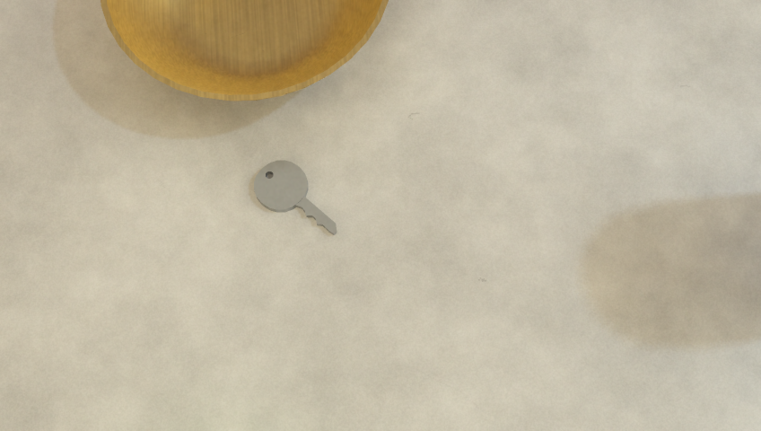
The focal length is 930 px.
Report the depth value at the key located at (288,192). Close to 0.461 m.
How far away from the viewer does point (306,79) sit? Depth: 0.460 m.
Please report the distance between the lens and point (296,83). About 0.459 m.
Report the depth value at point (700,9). The depth is 0.503 m.
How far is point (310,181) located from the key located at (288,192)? I get 0.013 m.
